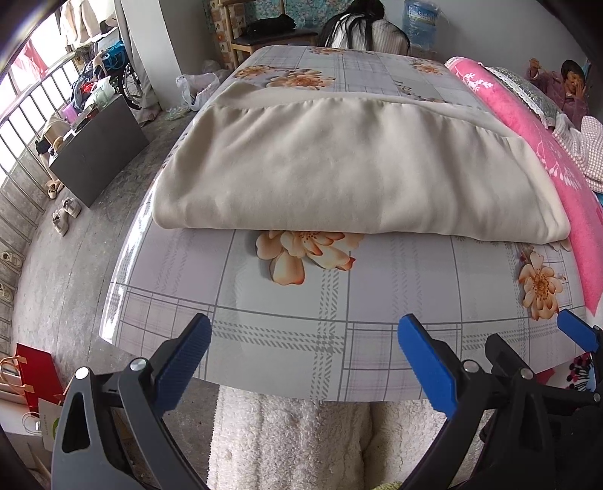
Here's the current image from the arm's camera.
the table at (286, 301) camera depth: 7 inches
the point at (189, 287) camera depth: 7 inches
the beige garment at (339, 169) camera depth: 7 inches
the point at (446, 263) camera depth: 7 inches
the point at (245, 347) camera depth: 6 inches
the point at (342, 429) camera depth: 6 inches
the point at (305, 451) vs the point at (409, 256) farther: the point at (409, 256)
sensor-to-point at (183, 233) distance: 8 inches
